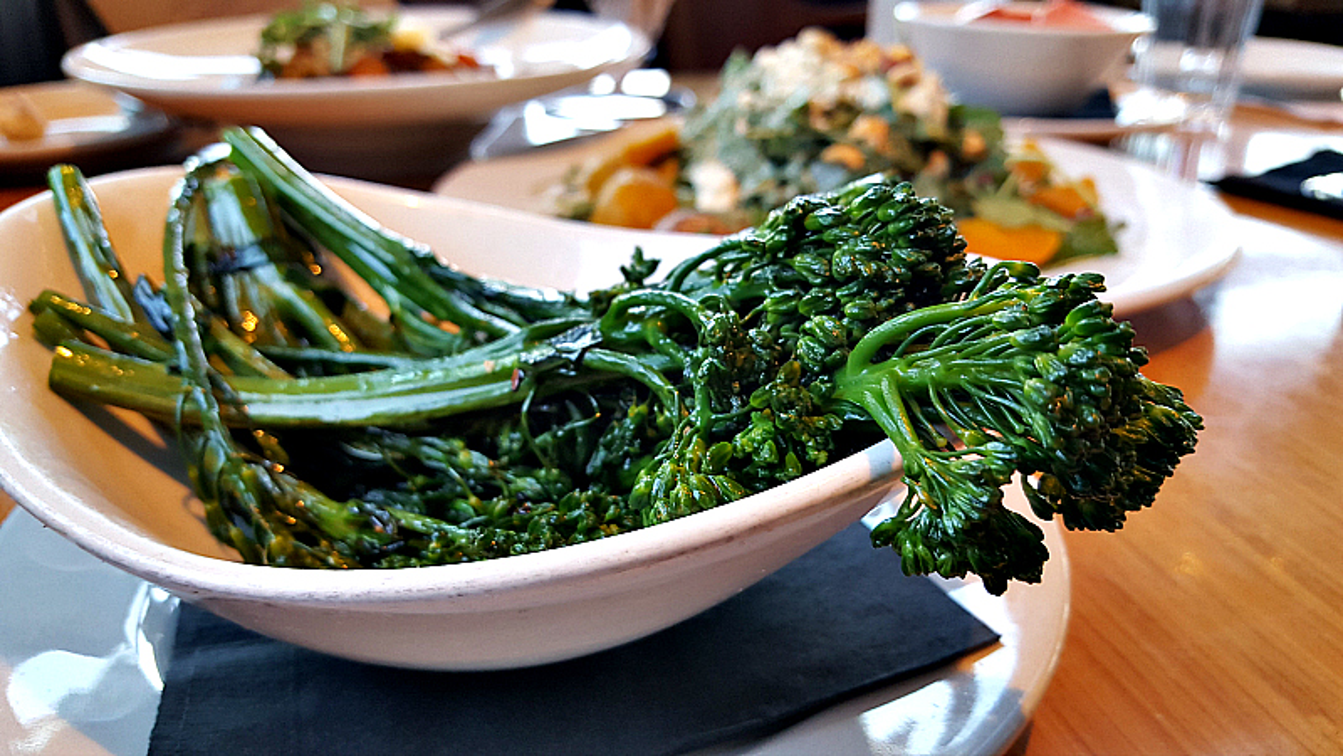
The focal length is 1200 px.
<question>Is the salad at (838,145) further back in the scene than the roasted vegetable at (620,382)? Yes or no?</question>
<answer>Yes.</answer>
<question>how much farther is the orange vegetable piece at (1009,241) compared to the surface at (104,380)
I need it in cm. Round it.</question>
<answer>Close to 14 centimetres.</answer>
<question>I need the depth offset of the white plate at (1125,189) relative to the surface at (883,578), please. I need it in cm. Round it.</question>
<answer>17 centimetres behind.</answer>
